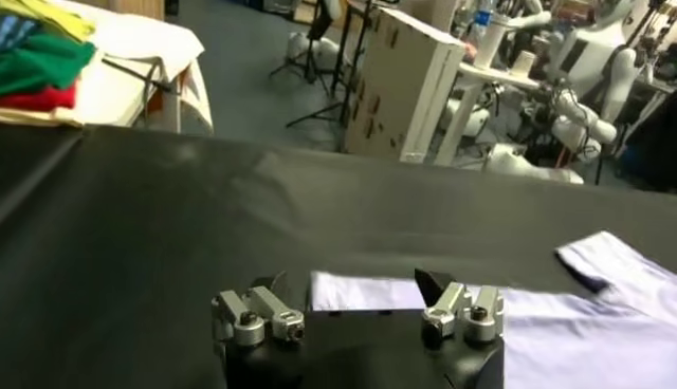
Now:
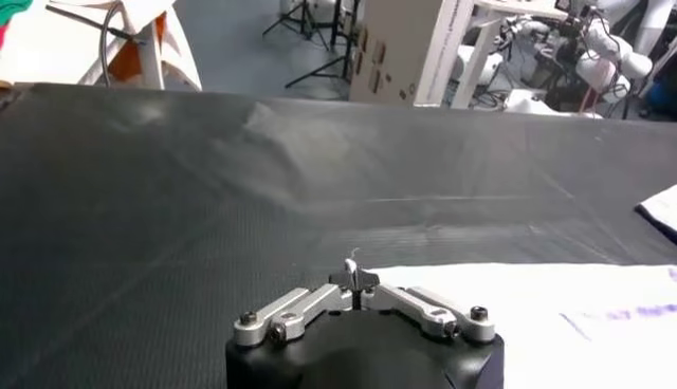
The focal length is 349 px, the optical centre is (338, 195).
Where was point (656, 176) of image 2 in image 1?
[580, 229]
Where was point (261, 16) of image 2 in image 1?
[268, 58]
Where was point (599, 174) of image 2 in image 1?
[533, 225]
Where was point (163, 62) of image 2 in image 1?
[182, 103]
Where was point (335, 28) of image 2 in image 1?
[336, 75]
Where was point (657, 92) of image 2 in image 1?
[630, 155]
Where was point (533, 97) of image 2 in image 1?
[514, 152]
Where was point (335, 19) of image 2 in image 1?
[337, 67]
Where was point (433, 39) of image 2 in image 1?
[420, 98]
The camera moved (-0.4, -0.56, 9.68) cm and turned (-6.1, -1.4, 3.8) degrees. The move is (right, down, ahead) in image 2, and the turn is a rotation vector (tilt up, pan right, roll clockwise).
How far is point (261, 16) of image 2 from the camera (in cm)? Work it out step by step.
In image 1: (268, 58)
Lens distortion: small
With the camera's turn undone = (268, 58) rotated by (6.1, 1.4, -3.8) degrees = (263, 19)
Parallax in y = 19 − 16 = 3 px, too small to triangulate
Estimated depth ≈ 326.2 cm
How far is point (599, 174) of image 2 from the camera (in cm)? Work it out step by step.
In image 1: (533, 225)
Lens distortion: small
With the camera's turn undone = (533, 225) rotated by (6.1, 1.4, -3.8) degrees = (544, 175)
Parallax in x = 544 − 599 = -55 px
Pixels from centre = 544 − 338 = 206 px
Depth = (focal length × move right − pixels from centre × move ahead) ÷ parallax = (349 × (-0.4) − 206 × 9.68) ÷ (-55) = (-139.6 − 1994.08) ÷ (-55) = -2133.68 ÷ (-55) = 38.8 cm
